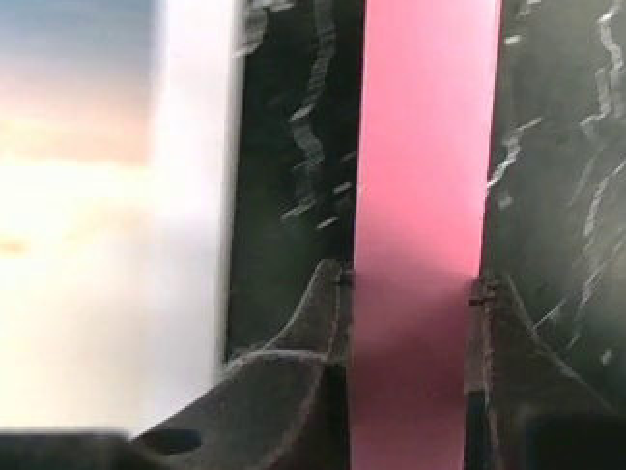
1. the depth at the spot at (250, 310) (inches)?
~8 inches
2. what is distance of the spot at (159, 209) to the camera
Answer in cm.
~20 centimetres
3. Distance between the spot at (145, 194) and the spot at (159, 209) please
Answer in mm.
~5 millimetres
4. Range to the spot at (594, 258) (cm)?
~19 centimetres
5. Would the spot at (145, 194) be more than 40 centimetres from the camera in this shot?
No
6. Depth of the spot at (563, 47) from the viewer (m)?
~0.18 metres
